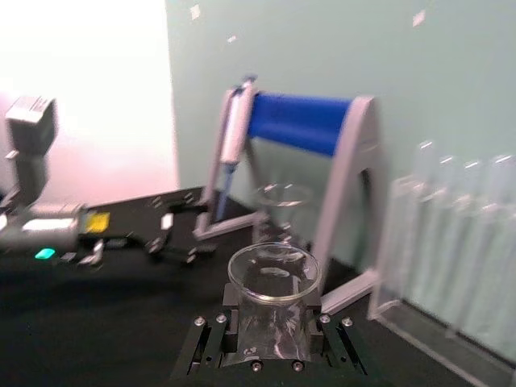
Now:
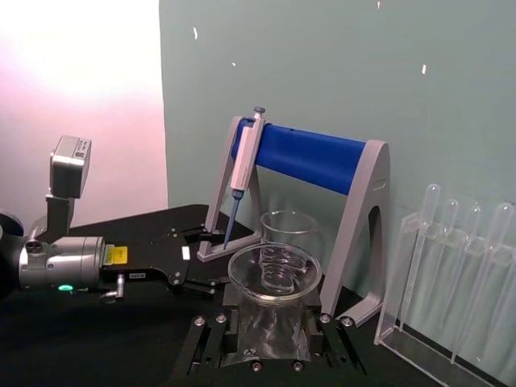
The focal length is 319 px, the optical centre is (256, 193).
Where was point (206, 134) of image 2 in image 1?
[209, 115]
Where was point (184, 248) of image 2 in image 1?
[165, 217]
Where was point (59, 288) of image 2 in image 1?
[38, 254]
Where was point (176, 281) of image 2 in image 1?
[153, 248]
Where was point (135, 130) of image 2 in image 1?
[143, 115]
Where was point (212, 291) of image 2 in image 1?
[190, 258]
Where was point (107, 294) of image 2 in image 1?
[84, 258]
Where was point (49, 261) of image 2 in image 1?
[25, 224]
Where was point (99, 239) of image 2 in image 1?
[80, 204]
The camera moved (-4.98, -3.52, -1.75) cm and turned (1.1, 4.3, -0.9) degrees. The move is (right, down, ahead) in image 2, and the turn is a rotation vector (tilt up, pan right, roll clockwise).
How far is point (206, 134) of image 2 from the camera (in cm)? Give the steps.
In image 1: (209, 115)
Lens distortion: small
Without the rotation = (209, 115) rotated by (-1.1, -4.3, 0.9) degrees = (186, 120)
Parallax in x = 186 - 206 = -20 px
Pixels from centre = 186 - 256 = -70 px
Depth = (focal length * move right - pixels from centre * move ahead) / parallax = (319 * (-4.98) - (-70) * (-1.75)) / (-20) = (-1588.62 - 122.5) / (-20) = -1711.12 / (-20) = 85.6 cm
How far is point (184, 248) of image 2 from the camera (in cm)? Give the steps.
In image 1: (165, 217)
Lens distortion: small
Without the rotation = (165, 217) rotated by (-1.1, -4.3, 0.9) degrees = (138, 222)
Parallax in x = 138 - 184 = -46 px
Pixels from centre = 138 - 256 = -118 px
Depth = (focal length * move right - pixels from centre * move ahead) / parallax = (319 * (-4.98) - (-118) * (-1.75)) / (-46) = (-1588.62 - 206.5) / (-46) = -1795.12 / (-46) = 39.0 cm
